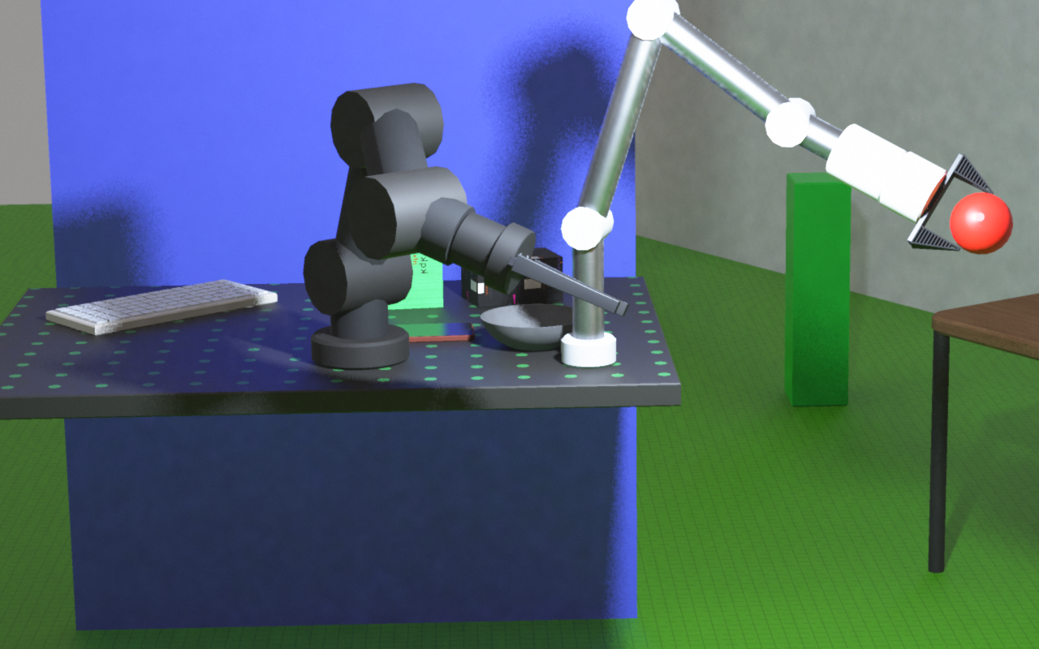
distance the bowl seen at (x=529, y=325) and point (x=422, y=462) About 0.81 metres
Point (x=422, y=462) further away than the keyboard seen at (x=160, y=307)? Yes
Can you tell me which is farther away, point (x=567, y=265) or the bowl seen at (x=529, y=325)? Point (x=567, y=265)
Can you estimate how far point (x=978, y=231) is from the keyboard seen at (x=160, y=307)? About 1.17 metres
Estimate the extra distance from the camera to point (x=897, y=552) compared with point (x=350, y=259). About 1.35 metres
